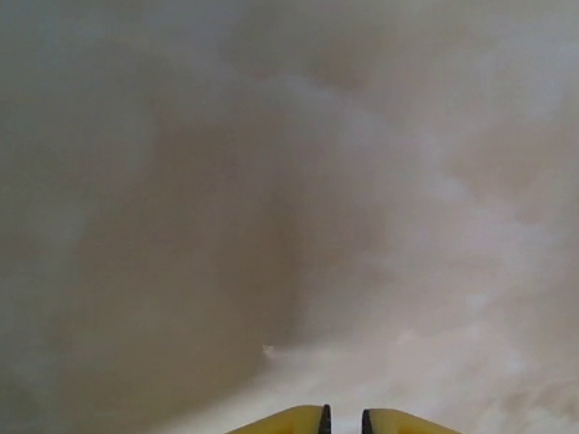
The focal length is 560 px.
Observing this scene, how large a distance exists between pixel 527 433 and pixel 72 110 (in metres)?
0.151

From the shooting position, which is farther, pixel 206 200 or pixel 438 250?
pixel 438 250

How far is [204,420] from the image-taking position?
0.097m

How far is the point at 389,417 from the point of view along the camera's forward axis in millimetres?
82

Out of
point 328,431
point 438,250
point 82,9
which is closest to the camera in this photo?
point 82,9

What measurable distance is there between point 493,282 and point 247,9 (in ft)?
0.262

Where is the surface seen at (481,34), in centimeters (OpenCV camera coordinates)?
(3.2, -3.0, 9.0)

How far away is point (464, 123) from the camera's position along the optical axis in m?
0.096

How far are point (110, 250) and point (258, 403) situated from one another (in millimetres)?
42

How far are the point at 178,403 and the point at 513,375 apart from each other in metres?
0.090

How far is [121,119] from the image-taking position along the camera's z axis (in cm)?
7.1

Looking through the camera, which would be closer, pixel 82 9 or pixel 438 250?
pixel 82 9

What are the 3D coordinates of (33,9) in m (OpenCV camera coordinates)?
(-0.027, -0.022, 0.062)

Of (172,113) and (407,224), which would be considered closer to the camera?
(172,113)

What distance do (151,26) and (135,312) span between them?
1.56 inches

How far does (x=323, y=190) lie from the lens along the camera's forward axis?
3.48 inches

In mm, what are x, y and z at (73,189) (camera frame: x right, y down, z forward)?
(-27, -3, 72)

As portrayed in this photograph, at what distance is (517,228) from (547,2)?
4.6cm

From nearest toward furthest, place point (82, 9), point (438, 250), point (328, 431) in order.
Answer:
point (82, 9) < point (328, 431) < point (438, 250)

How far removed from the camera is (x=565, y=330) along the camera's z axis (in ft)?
0.465

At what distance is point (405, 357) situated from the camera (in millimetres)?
115

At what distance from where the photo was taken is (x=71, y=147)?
2.73 inches

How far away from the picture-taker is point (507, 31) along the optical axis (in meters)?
0.092
